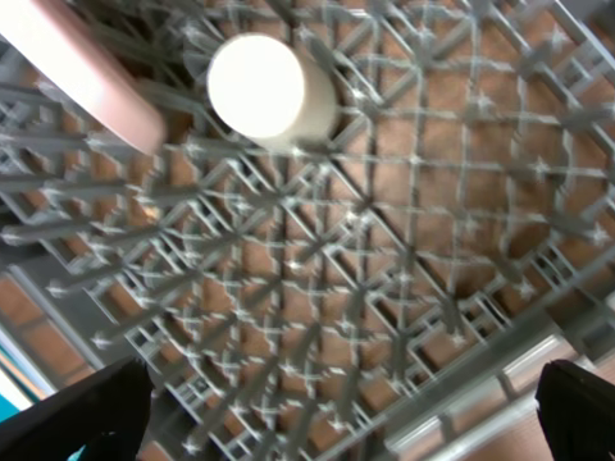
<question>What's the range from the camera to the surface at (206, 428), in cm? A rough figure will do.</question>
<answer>That's 34 centimetres.</answer>
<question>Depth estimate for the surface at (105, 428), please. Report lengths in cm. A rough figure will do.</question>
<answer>8 centimetres from the camera.</answer>
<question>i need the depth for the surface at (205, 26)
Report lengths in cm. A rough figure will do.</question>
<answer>Roughly 35 centimetres from the viewpoint.</answer>
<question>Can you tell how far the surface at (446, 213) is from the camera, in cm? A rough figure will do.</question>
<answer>Depth: 33 centimetres.</answer>
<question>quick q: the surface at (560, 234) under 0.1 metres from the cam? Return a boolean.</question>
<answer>false</answer>
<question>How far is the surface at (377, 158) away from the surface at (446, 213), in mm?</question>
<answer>Looks like 72 millimetres.</answer>
